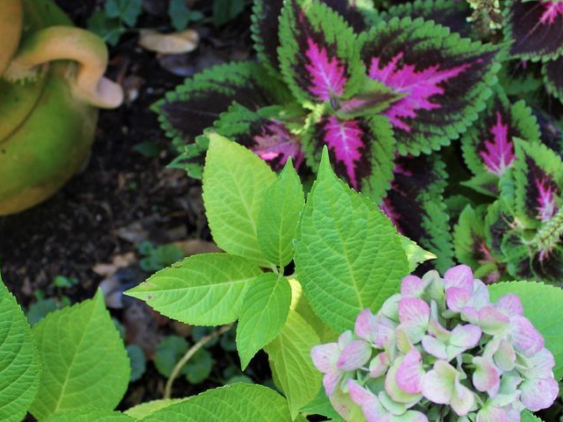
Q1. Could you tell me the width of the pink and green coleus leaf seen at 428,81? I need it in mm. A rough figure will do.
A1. 91 millimeters.

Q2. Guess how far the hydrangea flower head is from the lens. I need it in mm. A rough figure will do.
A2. 717 millimeters.

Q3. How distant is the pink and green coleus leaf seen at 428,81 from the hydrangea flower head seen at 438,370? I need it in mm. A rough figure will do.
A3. 383 millimeters.

